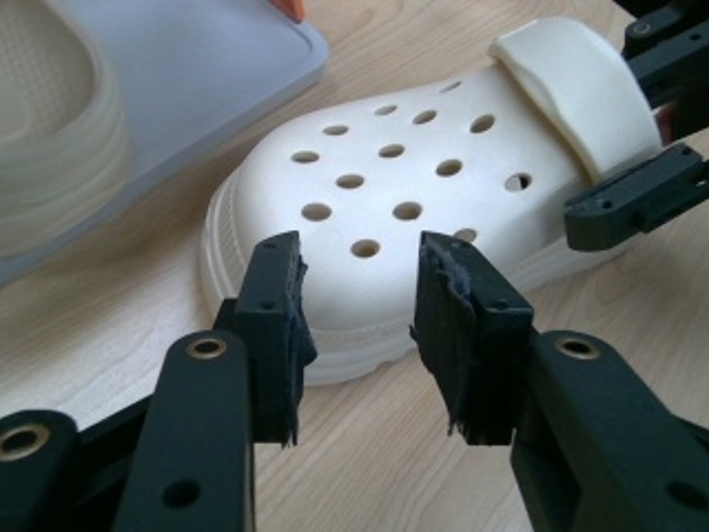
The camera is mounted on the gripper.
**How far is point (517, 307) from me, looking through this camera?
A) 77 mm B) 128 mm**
A)

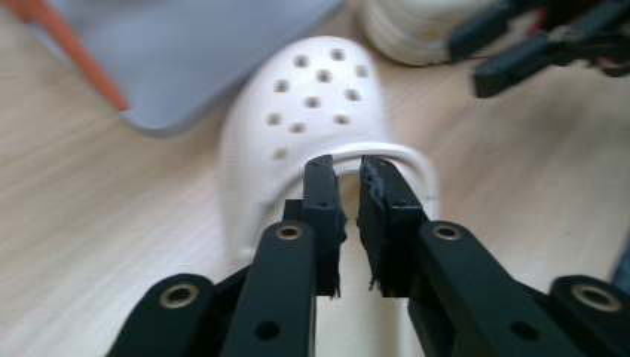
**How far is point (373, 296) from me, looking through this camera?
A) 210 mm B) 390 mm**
A)

